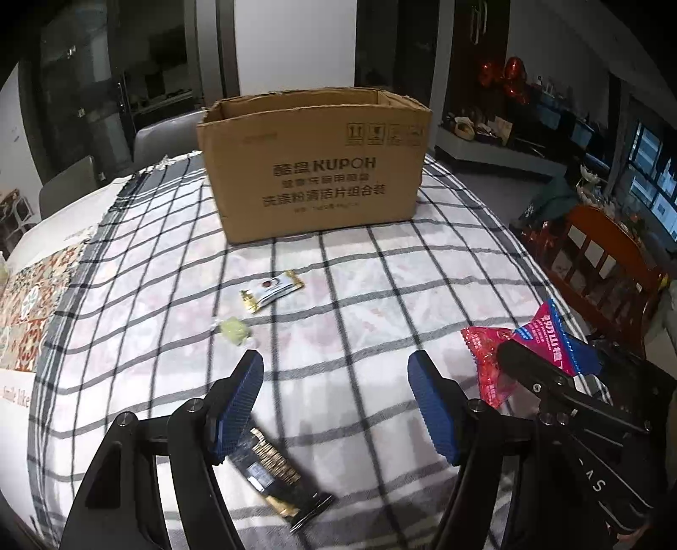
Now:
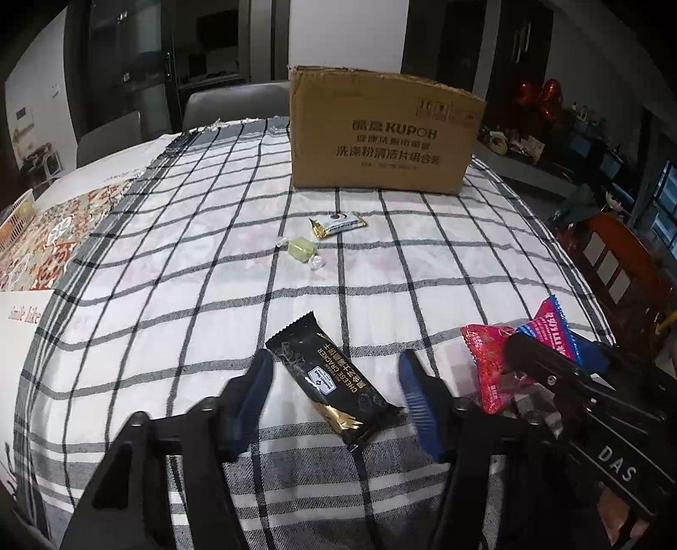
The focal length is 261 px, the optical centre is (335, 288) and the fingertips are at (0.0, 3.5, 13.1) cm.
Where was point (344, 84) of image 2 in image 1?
[255, 127]
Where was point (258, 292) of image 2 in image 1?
[199, 384]
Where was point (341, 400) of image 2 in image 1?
[280, 491]
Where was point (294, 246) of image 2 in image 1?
[225, 330]
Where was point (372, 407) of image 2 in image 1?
[306, 498]
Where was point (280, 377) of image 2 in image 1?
[226, 470]
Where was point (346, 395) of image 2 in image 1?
[283, 487]
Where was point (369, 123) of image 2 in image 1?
[293, 165]
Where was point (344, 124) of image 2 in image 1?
[265, 172]
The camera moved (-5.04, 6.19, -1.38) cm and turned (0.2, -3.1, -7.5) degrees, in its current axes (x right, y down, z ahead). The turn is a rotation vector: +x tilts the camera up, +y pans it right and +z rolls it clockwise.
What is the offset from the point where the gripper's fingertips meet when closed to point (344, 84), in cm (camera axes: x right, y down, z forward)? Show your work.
In image 1: (255, 127)
Lens distortion: too large to triangulate
Depth ≈ 20.6 cm
Right of the camera ≈ 0.9 cm
Down from the camera ≈ -20.8 cm
Offset = (right, down, depth) − fingertips = (0.9, -20.8, 20.6) − (0.0, 3.5, 13.1) = (0.9, -24.3, 7.5) cm
Between the fingers? no
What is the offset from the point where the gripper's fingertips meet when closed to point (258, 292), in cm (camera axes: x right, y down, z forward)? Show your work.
In image 1: (199, 384)
Lens distortion: too large to triangulate
Depth ≈ 20.4 cm
Right of the camera ≈ -6.2 cm
Down from the camera ≈ 0.4 cm
Offset = (right, down, depth) − fingertips = (-6.2, 0.4, 20.4) − (0.0, 3.5, 13.1) = (-6.2, -3.1, 7.3) cm
Between the fingers? no
